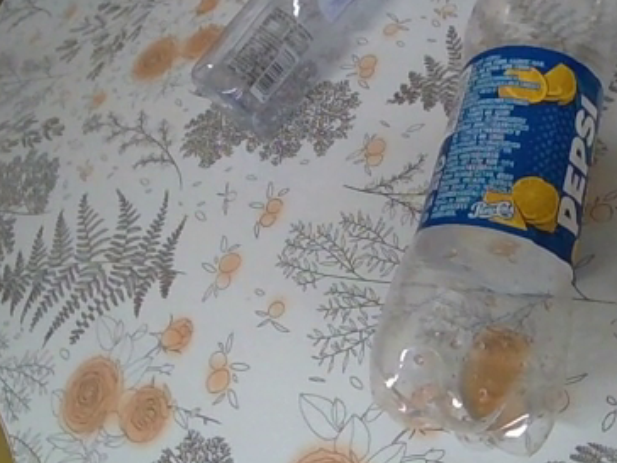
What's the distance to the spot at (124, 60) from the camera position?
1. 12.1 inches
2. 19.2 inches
2
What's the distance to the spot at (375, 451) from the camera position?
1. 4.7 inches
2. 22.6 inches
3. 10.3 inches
3
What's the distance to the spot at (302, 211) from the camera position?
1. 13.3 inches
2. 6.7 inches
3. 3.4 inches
1
